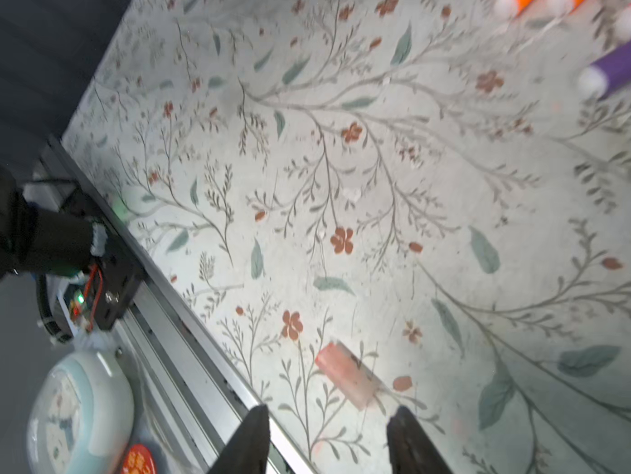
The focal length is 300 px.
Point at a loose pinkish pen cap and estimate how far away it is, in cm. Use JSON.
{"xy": [347, 375], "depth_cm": 16.9}
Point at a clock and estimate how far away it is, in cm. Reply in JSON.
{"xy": [75, 417], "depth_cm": 25.0}
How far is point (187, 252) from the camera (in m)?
0.27
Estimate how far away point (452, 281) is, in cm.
16.4
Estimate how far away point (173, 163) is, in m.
0.32
